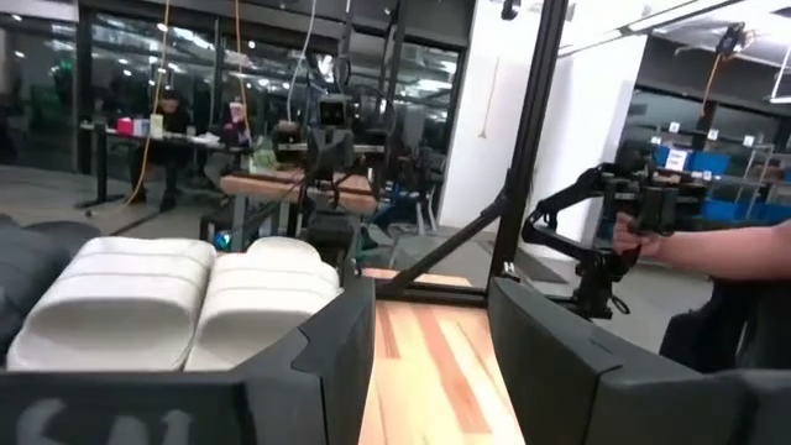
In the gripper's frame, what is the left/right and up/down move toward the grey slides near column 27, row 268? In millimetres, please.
Left 257 millimetres / down 61 millimetres.
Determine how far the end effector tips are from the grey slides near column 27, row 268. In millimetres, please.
About 299 millimetres.
